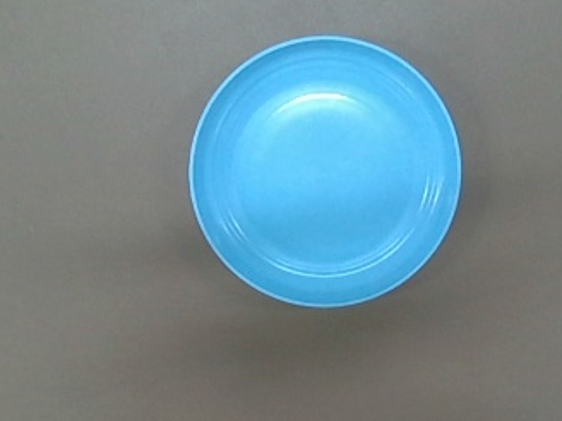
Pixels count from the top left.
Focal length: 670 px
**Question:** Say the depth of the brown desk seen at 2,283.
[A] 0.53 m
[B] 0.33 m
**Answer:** [A] 0.53 m

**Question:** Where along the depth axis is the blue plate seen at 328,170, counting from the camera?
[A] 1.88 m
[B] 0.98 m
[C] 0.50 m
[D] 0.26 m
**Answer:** [C] 0.50 m

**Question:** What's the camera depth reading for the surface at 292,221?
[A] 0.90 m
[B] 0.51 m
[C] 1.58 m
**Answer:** [B] 0.51 m

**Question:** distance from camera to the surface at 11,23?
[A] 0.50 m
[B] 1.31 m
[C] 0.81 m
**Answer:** [A] 0.50 m

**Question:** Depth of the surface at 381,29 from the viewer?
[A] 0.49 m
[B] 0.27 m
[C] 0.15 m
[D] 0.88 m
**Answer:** [A] 0.49 m

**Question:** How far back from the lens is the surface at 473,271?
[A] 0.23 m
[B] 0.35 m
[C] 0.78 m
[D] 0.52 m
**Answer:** [D] 0.52 m

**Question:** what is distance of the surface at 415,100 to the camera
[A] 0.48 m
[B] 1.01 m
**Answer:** [A] 0.48 m

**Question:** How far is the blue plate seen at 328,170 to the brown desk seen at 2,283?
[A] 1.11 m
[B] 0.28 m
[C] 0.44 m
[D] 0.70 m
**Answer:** [B] 0.28 m

